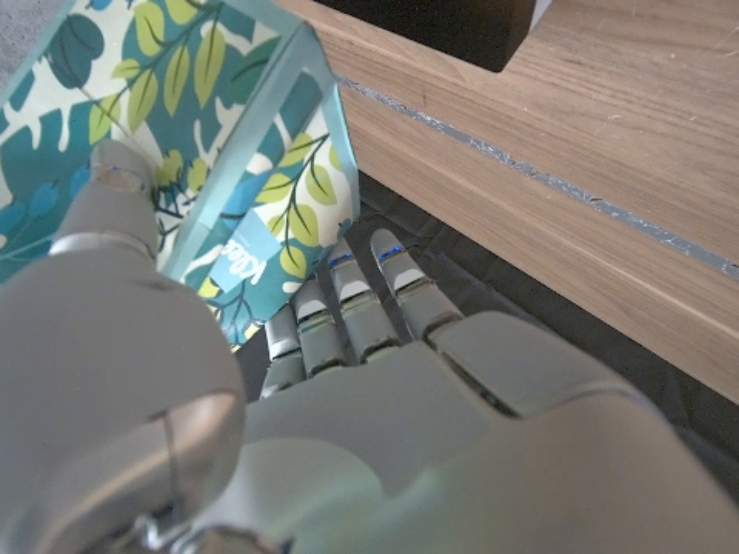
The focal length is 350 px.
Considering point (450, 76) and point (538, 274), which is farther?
point (538, 274)

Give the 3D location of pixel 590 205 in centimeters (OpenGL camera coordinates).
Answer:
(21.3, 6.4, -37.7)

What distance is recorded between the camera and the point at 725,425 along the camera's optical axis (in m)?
0.526

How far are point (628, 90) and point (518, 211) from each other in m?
0.219

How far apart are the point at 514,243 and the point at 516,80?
28.6cm

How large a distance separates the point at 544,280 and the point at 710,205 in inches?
12.05

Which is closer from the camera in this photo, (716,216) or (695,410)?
(716,216)

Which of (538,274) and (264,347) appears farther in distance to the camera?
(264,347)

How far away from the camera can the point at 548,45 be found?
26.5 centimetres

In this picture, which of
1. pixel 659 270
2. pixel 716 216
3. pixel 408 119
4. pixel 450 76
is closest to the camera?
pixel 716 216

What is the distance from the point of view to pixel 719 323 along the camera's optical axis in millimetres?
404

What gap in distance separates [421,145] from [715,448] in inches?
20.92

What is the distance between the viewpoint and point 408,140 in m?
0.506

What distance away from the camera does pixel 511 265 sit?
0.633m

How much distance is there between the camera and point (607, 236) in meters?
0.401

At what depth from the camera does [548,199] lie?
0.413 metres

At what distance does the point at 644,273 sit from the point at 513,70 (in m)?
0.255

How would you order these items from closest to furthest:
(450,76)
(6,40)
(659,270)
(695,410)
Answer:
(450,76), (659,270), (695,410), (6,40)

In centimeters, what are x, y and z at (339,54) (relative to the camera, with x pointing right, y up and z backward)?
(-4.1, 25.9, -44.1)

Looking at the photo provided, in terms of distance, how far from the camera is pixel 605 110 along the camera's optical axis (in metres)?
0.281

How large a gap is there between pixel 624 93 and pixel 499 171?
0.166 meters

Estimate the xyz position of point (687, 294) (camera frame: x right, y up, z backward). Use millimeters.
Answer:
(315, -17, -399)

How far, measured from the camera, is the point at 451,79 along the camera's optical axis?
351 millimetres
